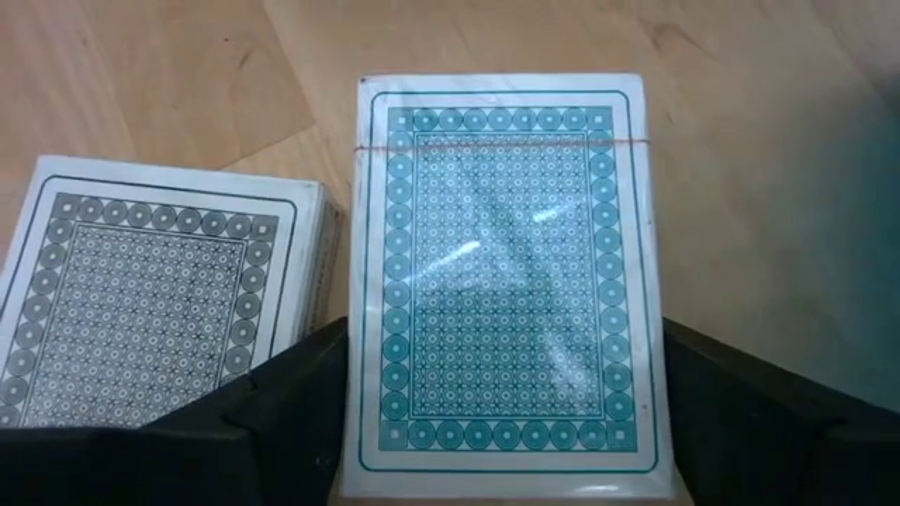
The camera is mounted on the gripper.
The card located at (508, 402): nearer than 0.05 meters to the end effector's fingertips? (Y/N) Y
